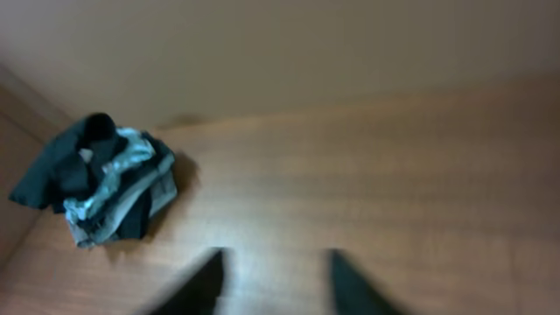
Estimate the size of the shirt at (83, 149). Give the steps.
True size: about 21.3 cm
Endpoints: (40, 208), (108, 116)
Size in the image = sqrt((108 - 40)^2 + (208 - 116)^2) = 114 px
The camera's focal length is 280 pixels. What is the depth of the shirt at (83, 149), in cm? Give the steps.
Depth = focal length * true size / size in the image = 280 * 21.3 / 114 = 52.3 cm
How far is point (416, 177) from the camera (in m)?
0.452
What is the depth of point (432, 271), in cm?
36.7
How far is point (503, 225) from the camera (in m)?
0.366
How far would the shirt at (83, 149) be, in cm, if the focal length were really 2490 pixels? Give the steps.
Depth = focal length * true size / size in the image = 2490 * 21.3 / 114 = 465.2 cm
